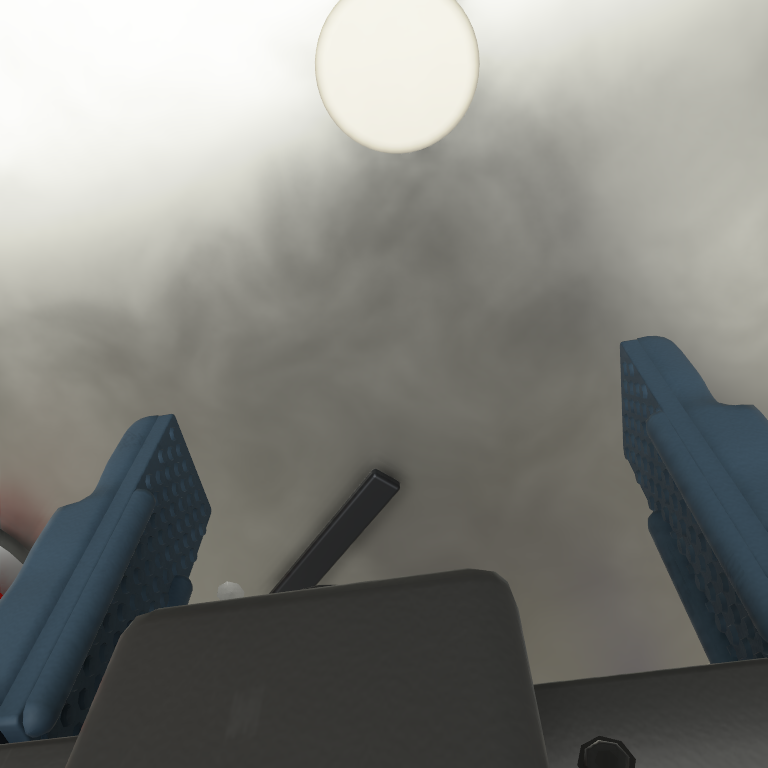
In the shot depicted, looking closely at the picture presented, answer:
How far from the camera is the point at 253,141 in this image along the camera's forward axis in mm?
249

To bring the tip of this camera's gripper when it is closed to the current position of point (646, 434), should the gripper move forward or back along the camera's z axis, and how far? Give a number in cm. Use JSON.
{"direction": "back", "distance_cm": 2.3}

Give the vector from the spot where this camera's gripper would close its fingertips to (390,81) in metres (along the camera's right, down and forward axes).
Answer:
(-0.002, -0.098, 0.049)

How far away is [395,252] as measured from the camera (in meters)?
0.267

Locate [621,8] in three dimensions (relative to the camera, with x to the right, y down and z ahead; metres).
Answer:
(0.075, -0.119, 0.227)

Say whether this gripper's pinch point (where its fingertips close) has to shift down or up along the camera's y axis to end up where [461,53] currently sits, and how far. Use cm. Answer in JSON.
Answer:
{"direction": "up", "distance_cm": 10.4}

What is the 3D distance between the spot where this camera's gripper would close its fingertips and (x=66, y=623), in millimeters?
77

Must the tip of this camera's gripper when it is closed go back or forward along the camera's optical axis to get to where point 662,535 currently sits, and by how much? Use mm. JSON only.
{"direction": "back", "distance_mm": 30}

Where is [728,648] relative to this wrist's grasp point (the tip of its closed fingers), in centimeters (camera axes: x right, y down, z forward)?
(4.7, 2.8, -5.3)

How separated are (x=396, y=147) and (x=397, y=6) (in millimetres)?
38

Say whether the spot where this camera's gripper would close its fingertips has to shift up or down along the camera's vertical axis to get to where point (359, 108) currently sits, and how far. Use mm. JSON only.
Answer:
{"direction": "up", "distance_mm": 92}

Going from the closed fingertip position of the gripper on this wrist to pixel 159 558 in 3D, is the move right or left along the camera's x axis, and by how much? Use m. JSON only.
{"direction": "left", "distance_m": 0.046}

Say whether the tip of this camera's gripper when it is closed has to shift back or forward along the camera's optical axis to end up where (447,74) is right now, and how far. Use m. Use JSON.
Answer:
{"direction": "forward", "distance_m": 0.048}

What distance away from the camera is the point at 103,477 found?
138 millimetres

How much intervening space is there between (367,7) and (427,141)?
40 mm

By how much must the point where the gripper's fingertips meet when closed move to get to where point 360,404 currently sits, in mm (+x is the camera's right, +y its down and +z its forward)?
(-14, -2, 142)

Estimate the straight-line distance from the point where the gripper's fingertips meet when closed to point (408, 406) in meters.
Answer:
0.143

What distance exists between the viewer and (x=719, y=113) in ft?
0.793

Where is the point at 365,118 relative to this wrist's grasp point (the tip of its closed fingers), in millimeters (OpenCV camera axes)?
(-9, -89, 54)

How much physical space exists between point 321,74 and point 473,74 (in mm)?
44
